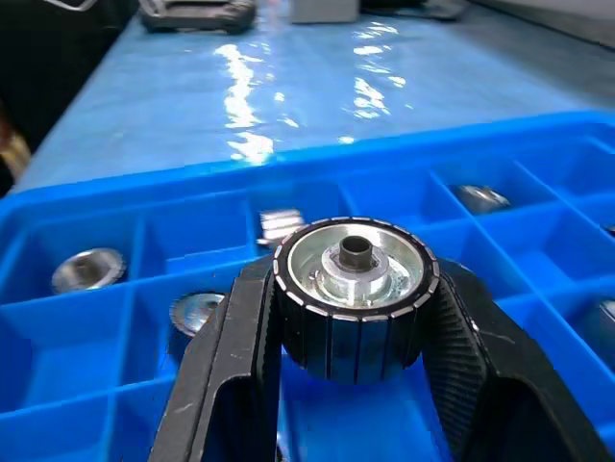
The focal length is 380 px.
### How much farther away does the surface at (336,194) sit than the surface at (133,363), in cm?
~5.9cm

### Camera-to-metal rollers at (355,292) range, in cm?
~7.7cm

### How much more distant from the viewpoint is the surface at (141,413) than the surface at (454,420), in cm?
~6.3cm

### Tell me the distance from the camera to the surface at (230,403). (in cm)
~6.0cm

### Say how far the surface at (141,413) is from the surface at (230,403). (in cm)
~9.1cm

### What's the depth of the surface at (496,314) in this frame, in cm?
~6.9cm

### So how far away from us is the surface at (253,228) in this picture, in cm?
~18.4cm

